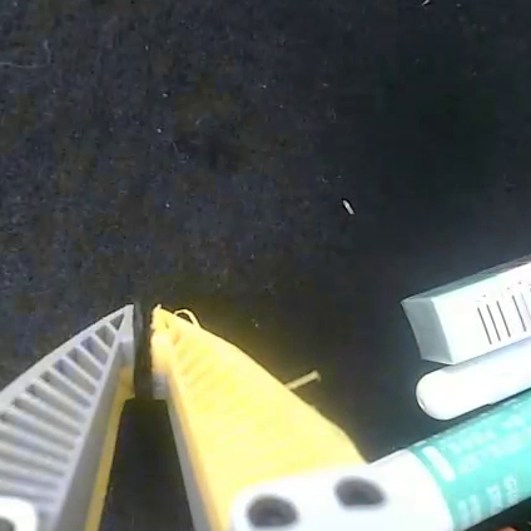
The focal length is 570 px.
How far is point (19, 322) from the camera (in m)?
0.149
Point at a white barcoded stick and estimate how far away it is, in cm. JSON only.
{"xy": [515, 303], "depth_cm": 14.7}
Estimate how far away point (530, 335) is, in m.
0.146
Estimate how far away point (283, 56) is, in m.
0.161
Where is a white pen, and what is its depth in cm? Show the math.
Location: (497, 378)
Endpoints: (512, 346), (528, 389)
Span in the image = √((528 − 512)² + (389 − 346)²) = 46 px
Physical span ≈ 1.2 cm
Depth = focal length × physical span ÷ span in the image = 570 × 1.2 ÷ 46 = 14.9 cm
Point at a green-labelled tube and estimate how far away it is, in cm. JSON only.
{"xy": [515, 447], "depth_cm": 13.8}
